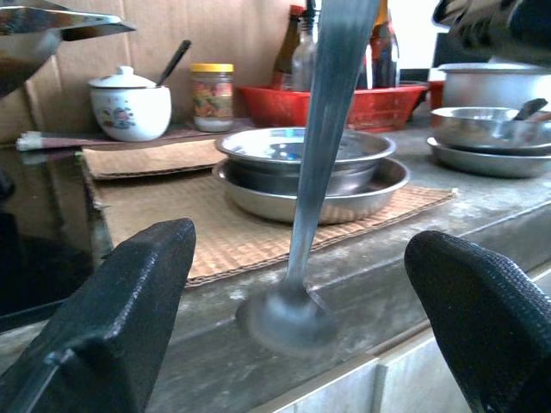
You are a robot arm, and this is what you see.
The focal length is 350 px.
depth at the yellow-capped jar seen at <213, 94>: 62.2 cm
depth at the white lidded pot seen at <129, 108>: 53.2 cm
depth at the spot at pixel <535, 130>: 37.7 cm
